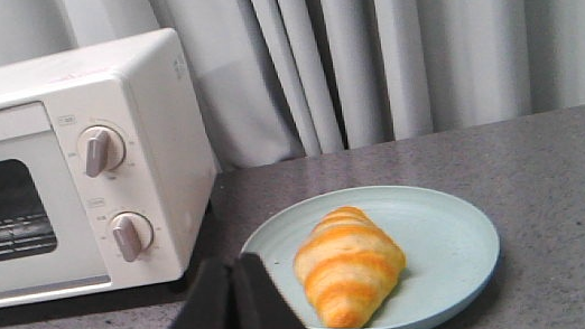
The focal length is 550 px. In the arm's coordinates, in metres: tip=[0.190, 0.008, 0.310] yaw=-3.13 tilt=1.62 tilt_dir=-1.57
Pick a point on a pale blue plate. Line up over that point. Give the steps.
Pale blue plate: at (454, 240)
Spot straight below the gripper: below the image
Offset right in the image ≈ 0.131 m
Offset up in the image ≈ 0.296 m
Image right, in the arm's axes = (cos(yaw), sin(yaw)) = (cos(-3.13), sin(-3.13)) = (-1.000, -0.012)
Image up, in the arm's axes = (-sin(yaw), cos(yaw)) = (0.012, -1.000)
Move = offset right × image right + offset up × image up = 0.131 × (-1.000, -0.012) + 0.296 × (0.012, -1.000) = (-0.127, -0.298) m
New position = tip + move = (0.190, 0.008) + (-0.127, -0.298) = (0.063, -0.290) m
Distance to move = √((-0.127)² + (-0.298)²) = 0.324 m
Already lined up (within 0.02 m)? 0.324 ≥ 0.02, so no
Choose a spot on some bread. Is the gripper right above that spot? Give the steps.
Bread: at (347, 266)
Spot straight below the gripper: below the image
Offset right in the image ≈ 0.040 m
Offset up in the image ≈ 0.244 m
Image right, in the arm's axes = (cos(yaw), sin(yaw)) = (cos(-3.13), sin(-3.13)) = (-1.000, -0.012)
Image up, in the arm's axes = (-sin(yaw), cos(yaw)) = (0.012, -1.000)
Move = offset right × image right + offset up × image up = 0.040 × (-1.000, -0.012) + 0.244 × (0.012, -1.000) = (-0.037, -0.244) m
New position = tip + move = (0.190, 0.008) + (-0.037, -0.244) = (0.153, -0.236) m
Distance to move = √((-0.037)² + (-0.244)²) = 0.247 m
Lined up (within 0.02 m)? 0.247 ≥ 0.02, so no
